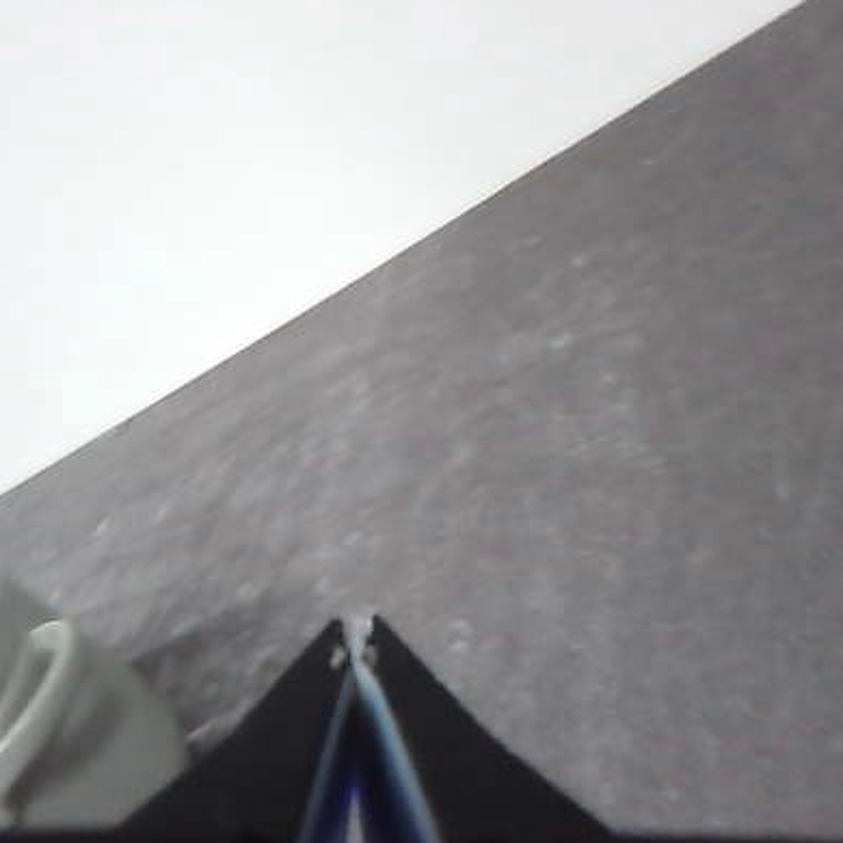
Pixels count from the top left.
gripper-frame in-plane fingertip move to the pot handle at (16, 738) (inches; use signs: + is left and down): +4.2, +4.9
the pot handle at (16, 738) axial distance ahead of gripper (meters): 0.141
